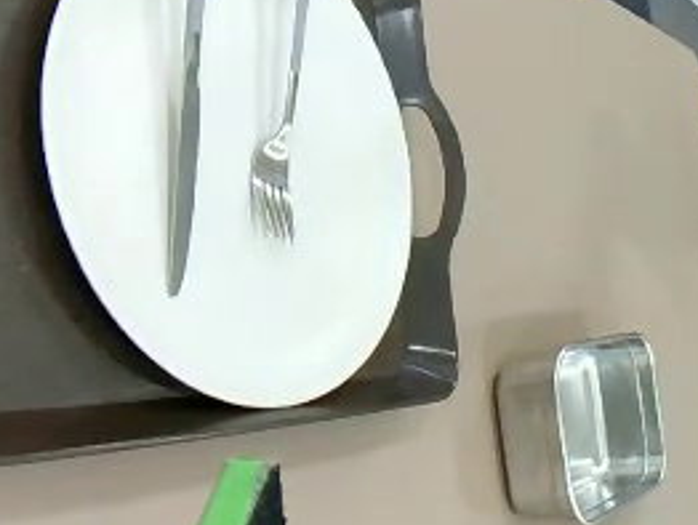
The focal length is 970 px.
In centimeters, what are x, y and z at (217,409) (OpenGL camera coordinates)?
(-6.4, -6.9, -45.6)

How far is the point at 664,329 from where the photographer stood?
3.094ft

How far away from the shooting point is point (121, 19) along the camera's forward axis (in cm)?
42.4

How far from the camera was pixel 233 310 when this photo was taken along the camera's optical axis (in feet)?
1.52

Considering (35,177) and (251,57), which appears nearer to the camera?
(35,177)

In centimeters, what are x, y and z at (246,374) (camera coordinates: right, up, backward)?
(-4.9, -5.3, -45.6)

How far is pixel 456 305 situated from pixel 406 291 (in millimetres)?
72

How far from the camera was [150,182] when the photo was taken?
433 mm

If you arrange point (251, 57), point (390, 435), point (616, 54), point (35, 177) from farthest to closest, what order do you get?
point (616, 54)
point (390, 435)
point (251, 57)
point (35, 177)

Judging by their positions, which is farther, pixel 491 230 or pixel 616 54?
pixel 616 54

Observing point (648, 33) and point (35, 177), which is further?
point (648, 33)

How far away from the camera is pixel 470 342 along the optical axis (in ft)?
2.13

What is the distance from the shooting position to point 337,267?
521 mm

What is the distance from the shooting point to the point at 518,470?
0.65 meters

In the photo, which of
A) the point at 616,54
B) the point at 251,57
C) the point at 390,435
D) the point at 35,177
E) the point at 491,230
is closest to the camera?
the point at 35,177

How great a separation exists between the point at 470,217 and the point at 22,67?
360mm

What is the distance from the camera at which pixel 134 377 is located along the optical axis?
42.6 centimetres

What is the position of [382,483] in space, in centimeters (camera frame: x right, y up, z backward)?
(1.7, -12.8, -55.4)

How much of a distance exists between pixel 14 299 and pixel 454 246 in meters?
0.34

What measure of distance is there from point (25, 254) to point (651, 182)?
73.6 centimetres

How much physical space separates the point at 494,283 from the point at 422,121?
130 mm

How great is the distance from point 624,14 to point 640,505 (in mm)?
515

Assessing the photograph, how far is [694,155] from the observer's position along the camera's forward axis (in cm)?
110.9
